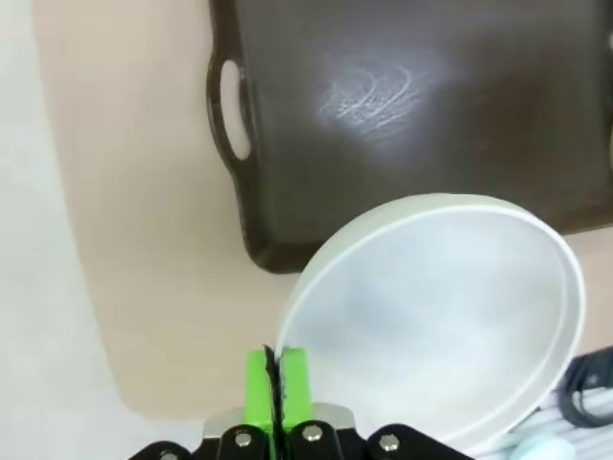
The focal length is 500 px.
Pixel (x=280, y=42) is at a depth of 15.8 in.
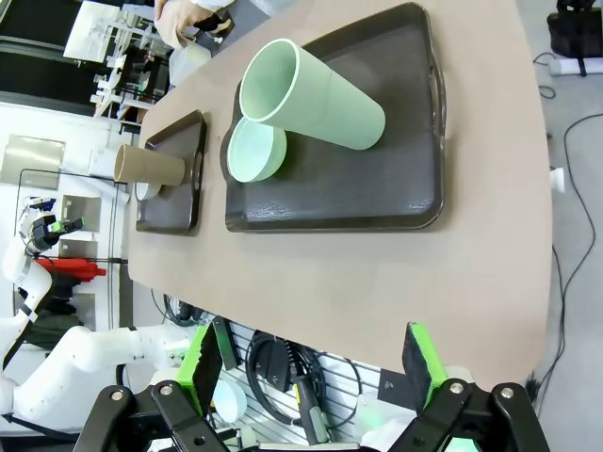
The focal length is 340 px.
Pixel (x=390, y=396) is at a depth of 20.3 in.
